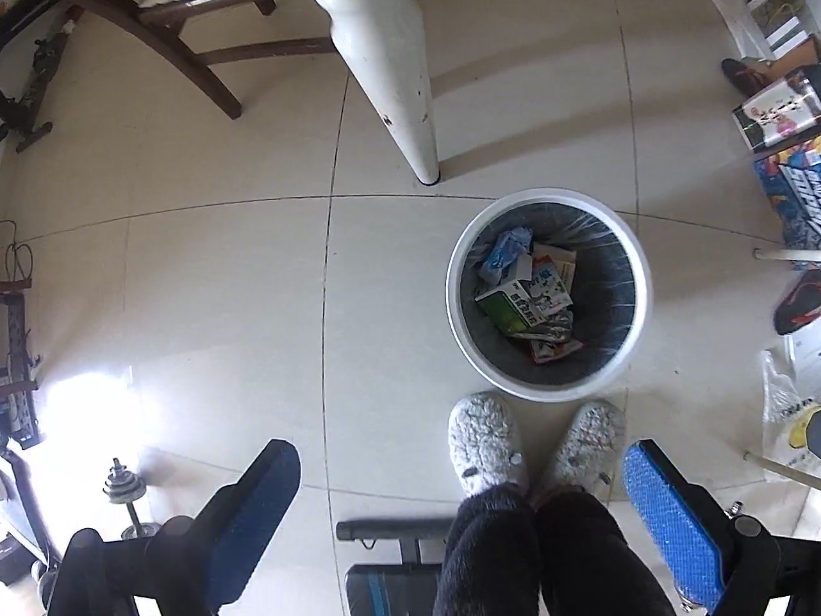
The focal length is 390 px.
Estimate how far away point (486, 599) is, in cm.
35.8
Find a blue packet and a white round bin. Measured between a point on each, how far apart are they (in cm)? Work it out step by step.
Blue packet: at (512, 243), depth ≈ 51.3 cm
White round bin: at (611, 290), depth ≈ 50.3 cm
Difference in the image plane ≈ 14.9 cm
Depth difference = 51.3 - 50.3 = 1.0 cm
Distance = √(difference in the image plane² + depth difference²) = √(14.9² + 1.0²) = 14.9 cm
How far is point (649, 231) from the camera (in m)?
0.685
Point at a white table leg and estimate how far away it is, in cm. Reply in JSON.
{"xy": [377, 47], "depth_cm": 23.7}
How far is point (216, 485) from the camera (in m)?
0.745
